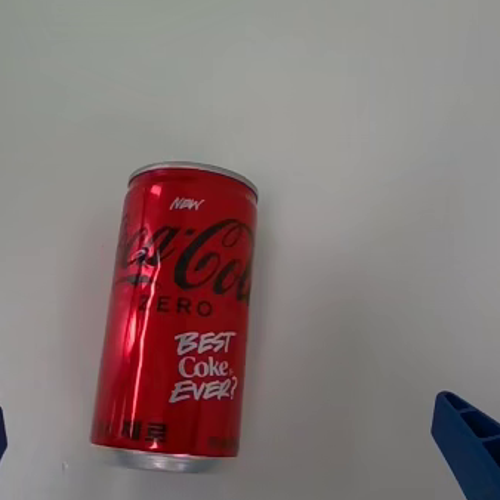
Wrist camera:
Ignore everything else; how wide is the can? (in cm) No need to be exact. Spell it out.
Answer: five centimetres
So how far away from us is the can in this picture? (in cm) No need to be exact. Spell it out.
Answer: nineteen centimetres
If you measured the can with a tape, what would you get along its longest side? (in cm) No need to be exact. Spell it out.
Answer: ten centimetres
